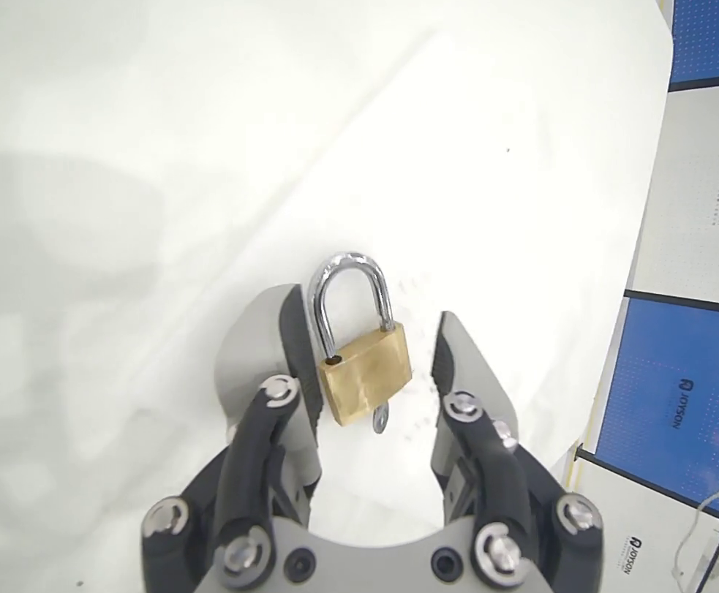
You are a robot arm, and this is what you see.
Input: What's the depth to the spot at pixel (159, 253)?
Output: 113 mm
Input: Give me the range from the camera to the spot at pixel (40, 418).
Output: 100 mm
Input: Is the lock seen at (365, 376) farther from the camera than the spot at pixel (129, 265)?
Output: yep
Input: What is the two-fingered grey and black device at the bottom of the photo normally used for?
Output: It is used to grasp and hold objects.
Input: Say the depth of the table seen at (148, 83).
Output: 103 mm
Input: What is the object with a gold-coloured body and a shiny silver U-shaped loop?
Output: A padlock
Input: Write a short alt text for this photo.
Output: A robot gripper is open around a small item on a white surface, with blue and white panels at the right.
